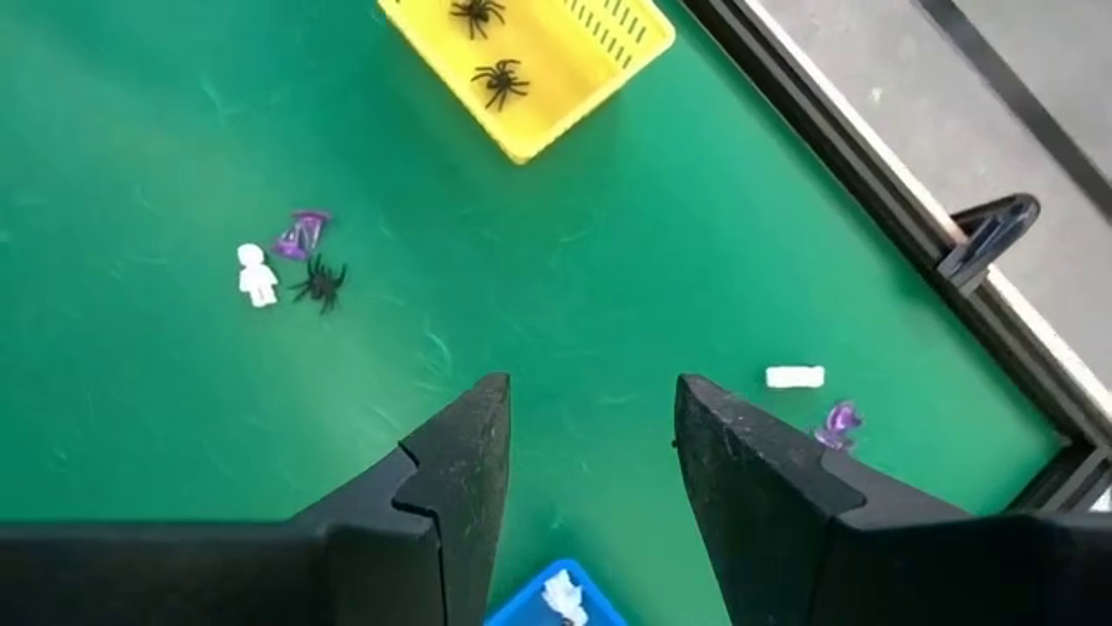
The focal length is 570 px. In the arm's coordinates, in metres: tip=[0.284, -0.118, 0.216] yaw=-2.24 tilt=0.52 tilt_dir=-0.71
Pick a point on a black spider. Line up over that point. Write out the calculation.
Black spider: pixel (504, 84)
Going straight down, the gripper lands at: (562, 401)
Gap right in the picture ≈ -0.035 m
Gap up in the picture ≈ 0.191 m
Picture right, in the arm's axes = (cos(yaw), sin(yaw)) = (cos(-2.24), sin(-2.24)) = (-0.620, -0.784)
Picture up, in the arm's axes = (-sin(yaw), cos(yaw)) = (0.784, -0.620)
Move = gap right · picture right + gap up · picture up = -0.035 · (-0.620, -0.784) + 0.191 · (0.784, -0.620) = (0.171, -0.091) m
New position = tip + move = (0.284, -0.118) + (0.171, -0.091) = (0.455, -0.209) m
Distance to move = √(0.171² + (-0.091)²) = 0.194 m
Lined up already (within 0.02 m)? 0.194 ≥ 0.02, so no
